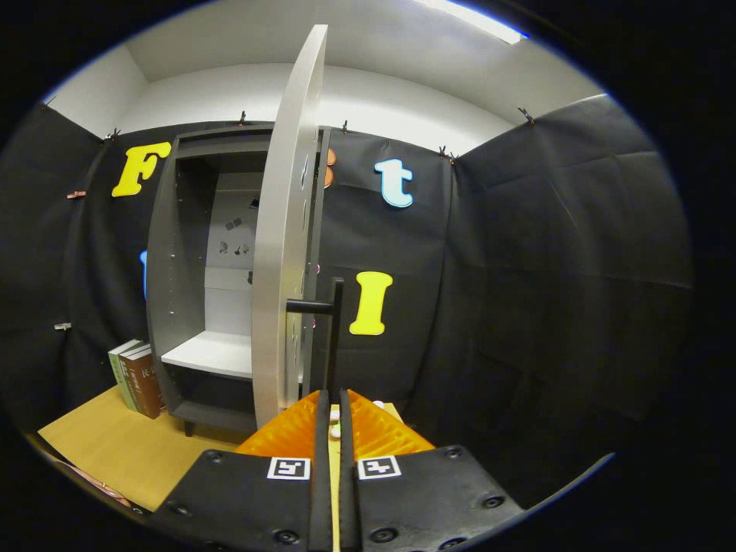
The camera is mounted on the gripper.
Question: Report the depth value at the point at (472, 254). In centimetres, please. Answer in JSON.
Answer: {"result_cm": 101.6}

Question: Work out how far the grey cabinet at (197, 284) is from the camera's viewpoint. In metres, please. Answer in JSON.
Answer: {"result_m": 0.629}

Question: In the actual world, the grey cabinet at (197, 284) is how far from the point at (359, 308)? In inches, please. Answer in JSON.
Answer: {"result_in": 25.1}

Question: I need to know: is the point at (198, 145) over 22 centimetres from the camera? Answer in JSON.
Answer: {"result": true}

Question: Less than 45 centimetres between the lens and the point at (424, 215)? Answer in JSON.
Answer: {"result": false}

